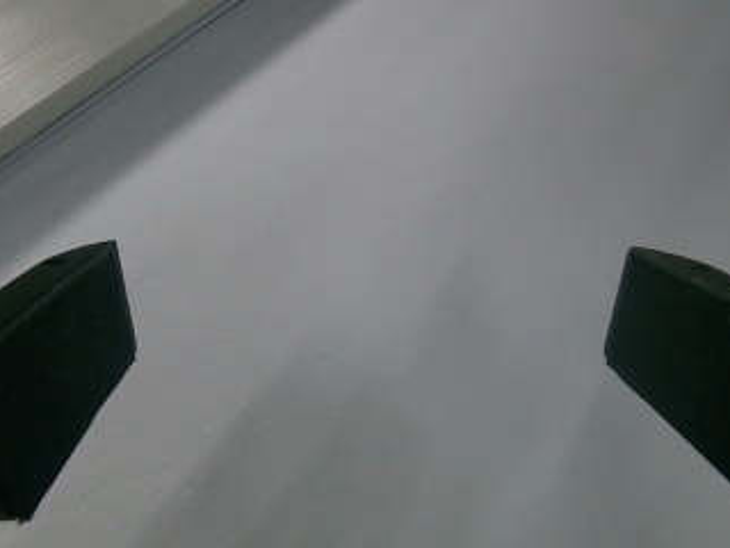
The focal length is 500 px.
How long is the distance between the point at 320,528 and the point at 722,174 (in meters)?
0.182

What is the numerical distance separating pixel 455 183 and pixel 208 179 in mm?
89

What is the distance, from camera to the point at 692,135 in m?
0.194

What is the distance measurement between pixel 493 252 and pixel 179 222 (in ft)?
0.352

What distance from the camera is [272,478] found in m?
0.128

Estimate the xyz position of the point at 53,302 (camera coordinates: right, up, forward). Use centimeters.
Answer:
(-4.6, -0.4, 7.0)

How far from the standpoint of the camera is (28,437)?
0.064 m

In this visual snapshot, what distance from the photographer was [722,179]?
18.4 centimetres

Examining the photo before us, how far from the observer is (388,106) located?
0.654ft

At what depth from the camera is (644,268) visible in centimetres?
8.4

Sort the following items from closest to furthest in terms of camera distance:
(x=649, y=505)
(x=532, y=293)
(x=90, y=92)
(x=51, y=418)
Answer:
(x=51, y=418)
(x=649, y=505)
(x=532, y=293)
(x=90, y=92)

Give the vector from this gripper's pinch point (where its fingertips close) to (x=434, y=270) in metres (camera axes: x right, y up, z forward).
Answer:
(0.019, 0.003, 0.049)

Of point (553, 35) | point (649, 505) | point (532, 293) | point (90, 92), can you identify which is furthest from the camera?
point (553, 35)

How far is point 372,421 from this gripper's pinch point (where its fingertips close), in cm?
4.5

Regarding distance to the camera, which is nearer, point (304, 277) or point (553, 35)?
point (304, 277)

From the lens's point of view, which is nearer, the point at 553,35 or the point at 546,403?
the point at 546,403

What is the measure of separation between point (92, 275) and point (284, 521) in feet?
0.261

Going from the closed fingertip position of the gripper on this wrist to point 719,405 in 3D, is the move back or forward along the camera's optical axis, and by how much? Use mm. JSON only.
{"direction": "back", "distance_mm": 40}

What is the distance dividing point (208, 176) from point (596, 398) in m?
0.146

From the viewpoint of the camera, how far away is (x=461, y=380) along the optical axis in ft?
0.469

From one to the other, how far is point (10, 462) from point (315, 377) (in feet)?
0.286

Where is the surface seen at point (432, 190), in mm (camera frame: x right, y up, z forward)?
(24, 30, 178)

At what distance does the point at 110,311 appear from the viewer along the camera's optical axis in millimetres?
84

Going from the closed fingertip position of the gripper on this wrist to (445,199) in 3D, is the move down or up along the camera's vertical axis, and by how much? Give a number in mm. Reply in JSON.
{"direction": "up", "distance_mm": 28}

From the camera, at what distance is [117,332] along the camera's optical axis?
86mm

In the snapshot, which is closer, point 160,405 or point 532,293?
point 160,405

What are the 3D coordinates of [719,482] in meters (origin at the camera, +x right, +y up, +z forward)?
(0.091, -0.053, 0.131)
